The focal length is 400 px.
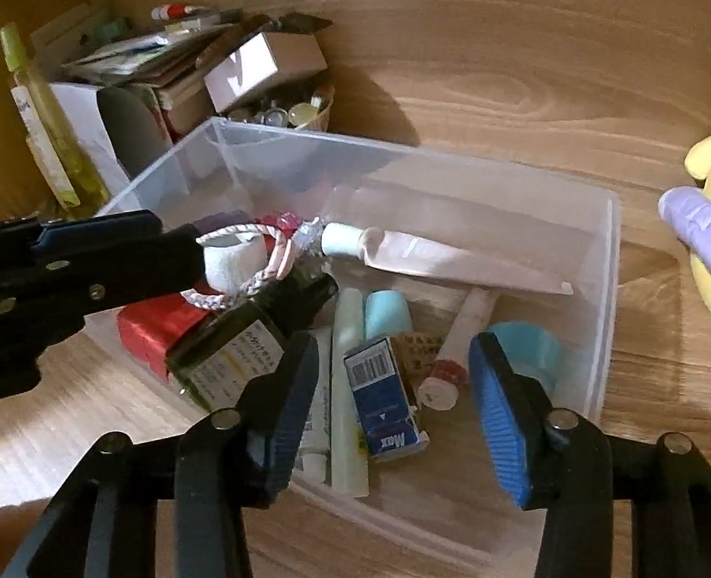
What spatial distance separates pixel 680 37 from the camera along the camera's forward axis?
0.499 feet

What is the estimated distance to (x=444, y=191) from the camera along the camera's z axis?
0.197 meters

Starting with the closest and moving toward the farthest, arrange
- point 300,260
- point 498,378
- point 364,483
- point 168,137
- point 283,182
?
point 498,378
point 364,483
point 300,260
point 283,182
point 168,137

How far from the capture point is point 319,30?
10.83 inches

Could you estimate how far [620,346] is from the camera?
0.592 feet

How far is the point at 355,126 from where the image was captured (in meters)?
0.332

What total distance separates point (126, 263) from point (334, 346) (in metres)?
0.112

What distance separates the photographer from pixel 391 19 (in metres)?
0.245

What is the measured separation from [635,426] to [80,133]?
0.454 m

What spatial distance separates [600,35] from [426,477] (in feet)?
0.919

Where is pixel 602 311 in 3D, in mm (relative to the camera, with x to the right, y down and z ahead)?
(84, 10, 118)

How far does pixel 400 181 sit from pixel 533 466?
6.61 inches

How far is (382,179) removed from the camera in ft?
0.693

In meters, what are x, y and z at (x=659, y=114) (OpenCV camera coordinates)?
(0.214, -0.118, 0.200)

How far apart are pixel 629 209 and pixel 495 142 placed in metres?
0.119

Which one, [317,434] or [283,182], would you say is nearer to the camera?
[317,434]

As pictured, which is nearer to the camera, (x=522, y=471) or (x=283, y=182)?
(x=522, y=471)

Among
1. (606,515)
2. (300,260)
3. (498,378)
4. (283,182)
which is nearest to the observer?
(606,515)

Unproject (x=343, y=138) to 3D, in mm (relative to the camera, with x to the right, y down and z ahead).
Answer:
(-7, -81, 205)

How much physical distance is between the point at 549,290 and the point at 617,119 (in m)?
0.156

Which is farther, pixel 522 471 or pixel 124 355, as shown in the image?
pixel 124 355

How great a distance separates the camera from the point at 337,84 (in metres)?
0.308

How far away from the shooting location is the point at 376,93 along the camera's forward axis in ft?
0.988
